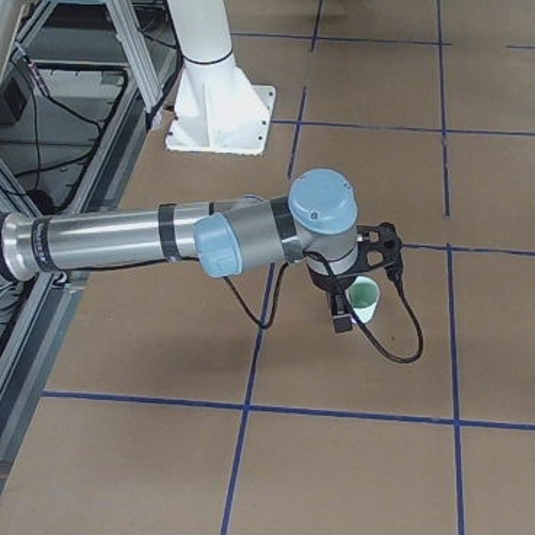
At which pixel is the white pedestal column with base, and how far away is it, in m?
(220, 109), 1.383 m
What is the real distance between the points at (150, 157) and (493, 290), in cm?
92.5
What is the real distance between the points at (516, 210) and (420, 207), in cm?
23.4
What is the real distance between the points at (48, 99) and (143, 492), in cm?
230.3
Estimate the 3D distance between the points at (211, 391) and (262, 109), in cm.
78.8
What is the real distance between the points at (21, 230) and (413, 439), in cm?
72.1
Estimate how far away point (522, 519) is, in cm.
91.2
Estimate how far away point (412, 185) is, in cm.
135.1
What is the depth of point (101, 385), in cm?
104.9
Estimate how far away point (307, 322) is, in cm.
112.6
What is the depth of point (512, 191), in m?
1.35
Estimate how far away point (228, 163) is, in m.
1.39
